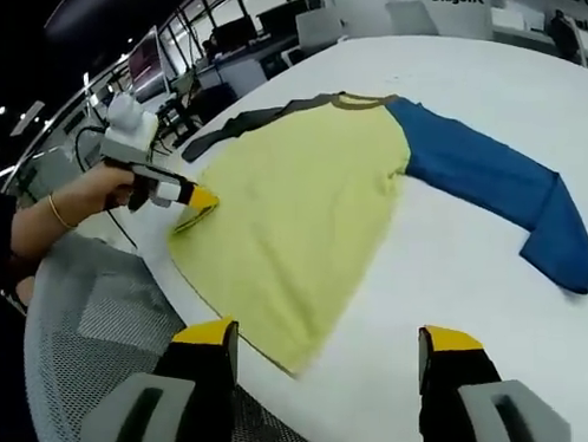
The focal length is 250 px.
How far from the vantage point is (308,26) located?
1.815 m

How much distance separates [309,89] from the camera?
0.566 meters

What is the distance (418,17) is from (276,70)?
1.353 meters

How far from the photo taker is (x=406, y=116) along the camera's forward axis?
33.2cm

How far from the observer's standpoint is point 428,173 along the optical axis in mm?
244

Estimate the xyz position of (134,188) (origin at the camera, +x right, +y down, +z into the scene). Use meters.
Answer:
(-0.208, -0.039, 0.272)

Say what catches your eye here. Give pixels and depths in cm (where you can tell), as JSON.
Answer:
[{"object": "grey mesh chair", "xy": [85, 330]}, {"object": "shirt", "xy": [296, 201], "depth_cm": 29.8}, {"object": "blue sleeve", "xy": [497, 183], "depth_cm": 20.1}]

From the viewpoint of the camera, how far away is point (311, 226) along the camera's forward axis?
0.264 m

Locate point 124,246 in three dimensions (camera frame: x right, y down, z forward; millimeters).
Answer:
(-345, 53, 419)

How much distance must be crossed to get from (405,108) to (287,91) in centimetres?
37.3

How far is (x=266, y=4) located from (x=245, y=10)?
1.680ft

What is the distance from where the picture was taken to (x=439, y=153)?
26.0 cm

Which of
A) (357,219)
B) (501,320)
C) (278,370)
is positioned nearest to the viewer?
(501,320)

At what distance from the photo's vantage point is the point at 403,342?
15.7 centimetres

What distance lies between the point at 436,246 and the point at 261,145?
1.098ft

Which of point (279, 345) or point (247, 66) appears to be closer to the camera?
point (279, 345)

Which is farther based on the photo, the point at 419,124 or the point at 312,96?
the point at 312,96

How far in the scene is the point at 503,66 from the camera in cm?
37.6
